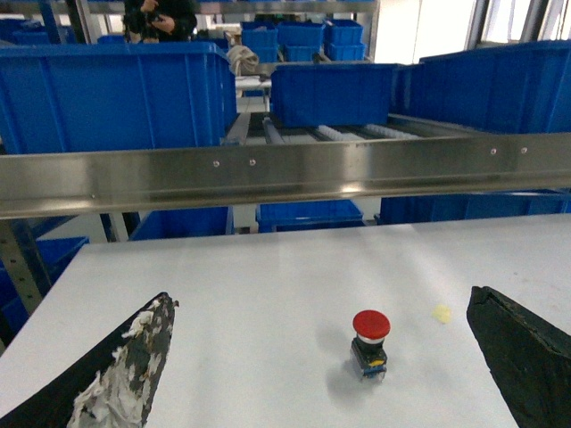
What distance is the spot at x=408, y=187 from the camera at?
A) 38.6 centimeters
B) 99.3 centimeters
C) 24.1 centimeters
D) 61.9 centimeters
D
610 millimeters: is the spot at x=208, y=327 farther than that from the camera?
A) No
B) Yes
A
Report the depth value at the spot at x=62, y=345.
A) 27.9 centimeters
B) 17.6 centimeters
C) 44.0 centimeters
C
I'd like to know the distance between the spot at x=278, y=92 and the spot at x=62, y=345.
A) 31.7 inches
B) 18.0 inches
A
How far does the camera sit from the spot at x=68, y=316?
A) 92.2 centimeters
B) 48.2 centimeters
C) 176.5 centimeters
B
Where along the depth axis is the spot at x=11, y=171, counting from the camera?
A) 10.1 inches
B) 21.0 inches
B
